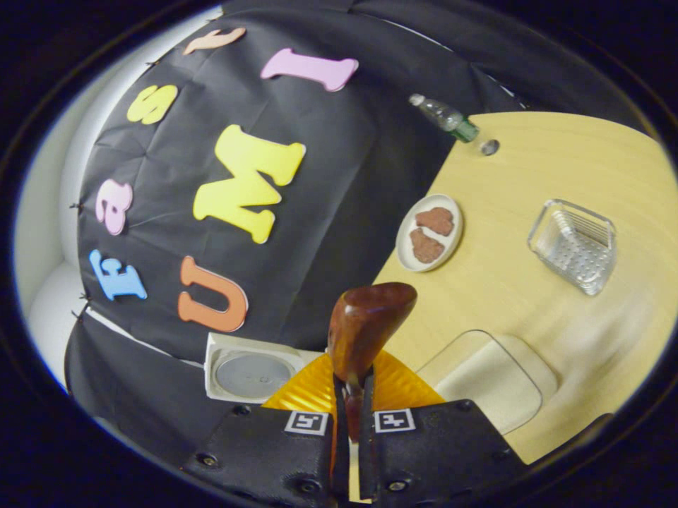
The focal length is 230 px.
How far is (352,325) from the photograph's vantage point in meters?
0.084

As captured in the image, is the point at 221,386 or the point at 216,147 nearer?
the point at 221,386

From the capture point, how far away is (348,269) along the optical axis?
78.1cm

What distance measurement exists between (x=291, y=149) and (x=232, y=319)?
2.412ft

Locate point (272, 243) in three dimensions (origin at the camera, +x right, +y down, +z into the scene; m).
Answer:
(-0.224, -0.039, 0.737)

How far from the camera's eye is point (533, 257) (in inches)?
10.08

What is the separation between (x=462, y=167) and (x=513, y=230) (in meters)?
0.268

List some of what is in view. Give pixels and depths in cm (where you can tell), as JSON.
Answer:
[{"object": "wire holder", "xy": [573, 245]}, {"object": "wooden spoon", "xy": [367, 324], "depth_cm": 8.3}, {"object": "rice tray", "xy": [487, 377]}]

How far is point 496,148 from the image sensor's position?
0.371 meters

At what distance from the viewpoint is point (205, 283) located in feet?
2.437

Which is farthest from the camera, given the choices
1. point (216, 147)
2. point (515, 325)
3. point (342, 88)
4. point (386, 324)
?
point (216, 147)

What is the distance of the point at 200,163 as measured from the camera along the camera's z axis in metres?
0.616

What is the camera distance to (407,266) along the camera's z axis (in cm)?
53.7

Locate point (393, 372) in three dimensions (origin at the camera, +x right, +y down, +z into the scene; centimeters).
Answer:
(2.9, 7.2, 10.3)

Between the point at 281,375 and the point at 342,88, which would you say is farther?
the point at 342,88

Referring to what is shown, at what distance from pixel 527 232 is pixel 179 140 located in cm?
103.7

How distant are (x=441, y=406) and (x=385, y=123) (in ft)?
2.511

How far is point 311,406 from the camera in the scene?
76 mm
